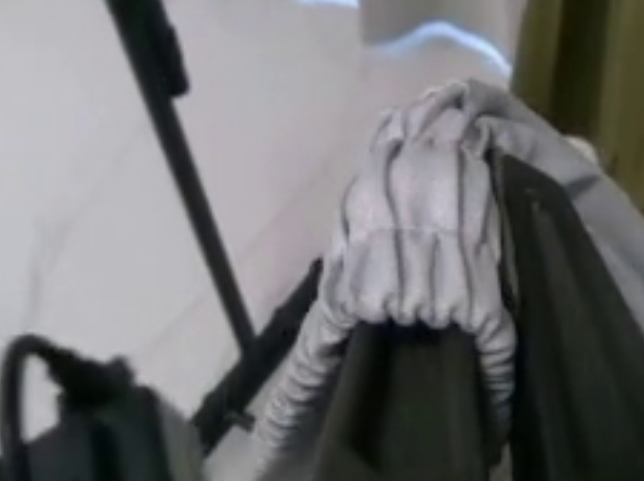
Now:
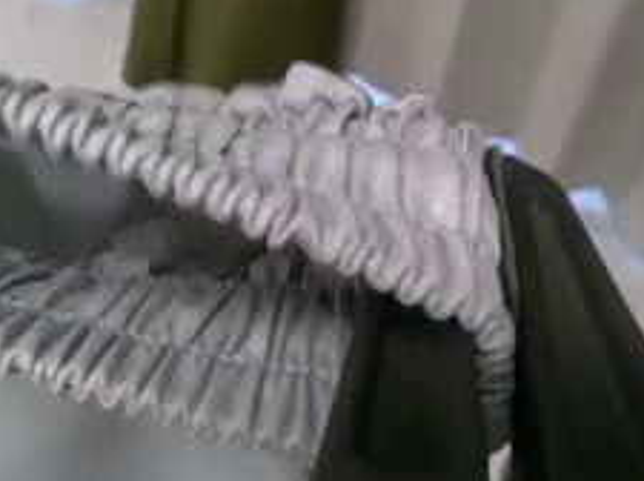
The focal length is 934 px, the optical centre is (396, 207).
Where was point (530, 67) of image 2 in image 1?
out of view
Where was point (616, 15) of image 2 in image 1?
out of view
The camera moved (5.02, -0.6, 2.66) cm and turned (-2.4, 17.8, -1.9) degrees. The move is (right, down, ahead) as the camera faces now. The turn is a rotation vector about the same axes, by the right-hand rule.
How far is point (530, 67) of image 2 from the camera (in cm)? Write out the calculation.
Match in image 1: out of view, so can't triangulate
Depth by eye ≈ 125.6 cm
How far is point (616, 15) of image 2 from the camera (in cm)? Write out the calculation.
Match in image 1: out of view, so can't triangulate
Depth by eye ≈ 107.5 cm
